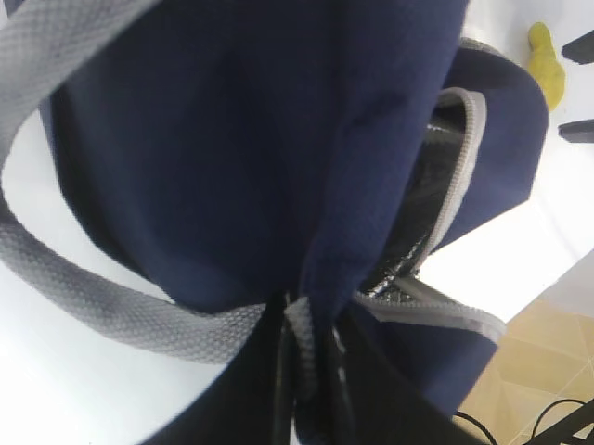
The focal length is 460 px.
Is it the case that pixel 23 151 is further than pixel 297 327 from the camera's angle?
Yes

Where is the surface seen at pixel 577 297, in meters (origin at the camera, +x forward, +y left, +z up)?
(1.141, -0.695, -0.223)

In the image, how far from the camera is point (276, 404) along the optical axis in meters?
0.072

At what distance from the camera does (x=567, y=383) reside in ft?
4.895

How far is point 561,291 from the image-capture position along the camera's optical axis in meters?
1.188

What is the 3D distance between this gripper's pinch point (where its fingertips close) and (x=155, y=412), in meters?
0.187

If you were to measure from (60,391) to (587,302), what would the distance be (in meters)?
1.227

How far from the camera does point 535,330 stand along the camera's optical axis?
1438 mm

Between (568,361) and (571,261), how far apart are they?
131.6cm

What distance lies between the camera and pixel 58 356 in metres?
0.242

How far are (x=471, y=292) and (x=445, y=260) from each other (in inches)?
1.51

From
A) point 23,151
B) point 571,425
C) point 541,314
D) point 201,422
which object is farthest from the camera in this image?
point 541,314

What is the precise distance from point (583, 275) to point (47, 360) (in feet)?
3.675

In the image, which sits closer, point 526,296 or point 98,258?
point 98,258

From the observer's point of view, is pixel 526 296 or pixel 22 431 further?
pixel 526 296

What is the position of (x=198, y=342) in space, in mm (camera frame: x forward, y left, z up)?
(109, 23, -32)

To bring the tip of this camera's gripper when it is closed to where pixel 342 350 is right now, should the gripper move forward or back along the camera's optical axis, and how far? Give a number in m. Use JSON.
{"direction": "back", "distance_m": 0.033}

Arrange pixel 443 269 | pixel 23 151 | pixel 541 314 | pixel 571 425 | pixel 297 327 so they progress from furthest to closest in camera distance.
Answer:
pixel 541 314 > pixel 571 425 > pixel 443 269 > pixel 23 151 > pixel 297 327

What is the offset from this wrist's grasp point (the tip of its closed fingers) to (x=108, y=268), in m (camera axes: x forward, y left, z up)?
(0.130, 0.105, -0.002)

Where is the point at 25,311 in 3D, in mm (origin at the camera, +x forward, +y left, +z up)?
(235, 138, -53)

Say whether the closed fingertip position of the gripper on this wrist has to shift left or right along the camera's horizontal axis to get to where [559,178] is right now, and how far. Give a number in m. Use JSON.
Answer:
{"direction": "right", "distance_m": 0.228}

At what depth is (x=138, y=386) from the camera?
260 millimetres

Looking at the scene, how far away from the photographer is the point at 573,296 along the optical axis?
116.1cm

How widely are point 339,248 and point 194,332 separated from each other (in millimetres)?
41

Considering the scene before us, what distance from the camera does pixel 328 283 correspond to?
0.098 m

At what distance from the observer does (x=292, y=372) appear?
9.2cm
